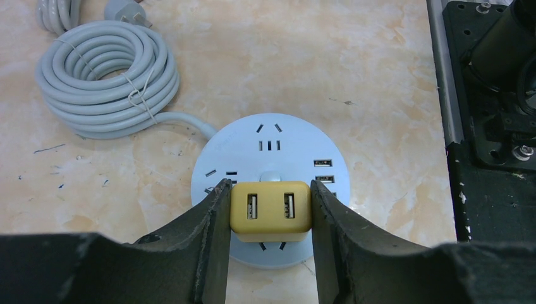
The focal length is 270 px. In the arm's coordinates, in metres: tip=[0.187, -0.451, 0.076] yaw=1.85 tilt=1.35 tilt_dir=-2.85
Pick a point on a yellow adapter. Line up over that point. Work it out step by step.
Yellow adapter: pixel (270, 204)
Where the gripper would land: (272, 187)
Offset right in the picture ≈ 0.000 m
Offset up in the picture ≈ -0.014 m
Picture right, in the arm's axes = (cos(yaw), sin(yaw)) = (cos(1.85), sin(1.85)) = (-0.276, 0.961)
Picture up, in the arm's axes = (-sin(yaw), cos(yaw)) = (-0.961, -0.276)
Move = offset right · picture right + offset up · picture up = 0.000 · (-0.276, 0.961) + (-0.014) · (-0.961, -0.276) = (0.013, 0.004) m
New position = tip + move = (0.187, -0.451) + (0.013, 0.004) = (0.200, -0.447) m
Length of the move = √(0.013² + 0.004²) = 0.014 m
Lined up before the move (within 0.02 m)? 0.014 < 0.02, so yes
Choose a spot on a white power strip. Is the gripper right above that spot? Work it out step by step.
White power strip: pixel (267, 148)
Where the gripper would land: (272, 187)
Offset right in the picture ≈ -0.005 m
Offset up in the picture ≈ 0.040 m
Picture right, in the arm's axes = (cos(yaw), sin(yaw)) = (cos(1.85), sin(1.85)) = (-0.276, 0.961)
Picture up, in the arm's axes = (-sin(yaw), cos(yaw)) = (-0.961, -0.276)
Move = offset right · picture right + offset up · picture up = -0.005 · (-0.276, 0.961) + 0.040 · (-0.961, -0.276) = (-0.037, -0.016) m
New position = tip + move = (0.187, -0.451) + (-0.037, -0.016) = (0.150, -0.467) m
Length of the move = √((-0.037)² + (-0.016)²) = 0.040 m
Lined up (within 0.02 m)? 0.040 ≥ 0.02, so no
